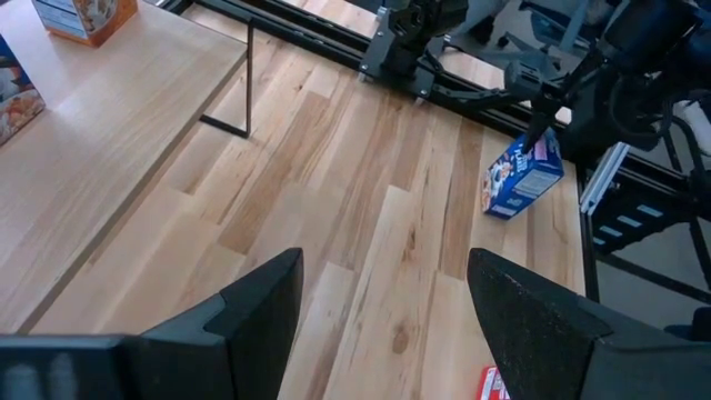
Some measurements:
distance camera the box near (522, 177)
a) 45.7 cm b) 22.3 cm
a)
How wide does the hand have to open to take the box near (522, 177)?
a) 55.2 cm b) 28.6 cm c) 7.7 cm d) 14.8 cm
c)
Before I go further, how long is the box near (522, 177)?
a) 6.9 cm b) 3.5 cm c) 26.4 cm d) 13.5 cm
d)
